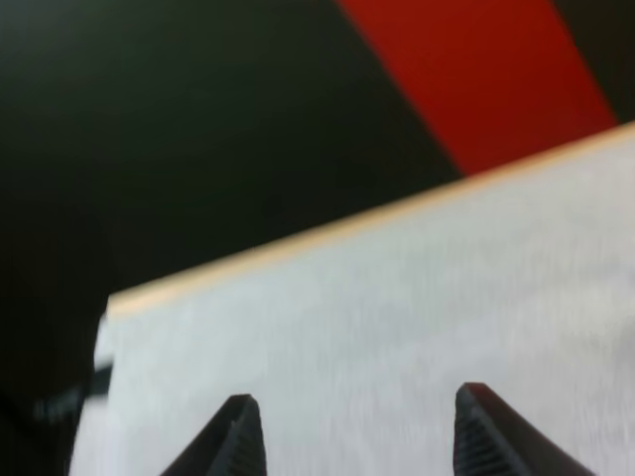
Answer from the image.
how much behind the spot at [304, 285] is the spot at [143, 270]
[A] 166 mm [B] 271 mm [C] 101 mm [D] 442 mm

D

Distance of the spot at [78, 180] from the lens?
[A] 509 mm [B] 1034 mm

B

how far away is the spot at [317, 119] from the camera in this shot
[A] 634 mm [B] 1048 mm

B

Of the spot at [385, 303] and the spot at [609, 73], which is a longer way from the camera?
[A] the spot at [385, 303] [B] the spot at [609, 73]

B

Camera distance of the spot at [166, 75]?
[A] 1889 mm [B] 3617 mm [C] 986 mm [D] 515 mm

C

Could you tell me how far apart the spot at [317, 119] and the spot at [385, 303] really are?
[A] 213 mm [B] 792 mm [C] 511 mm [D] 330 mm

C

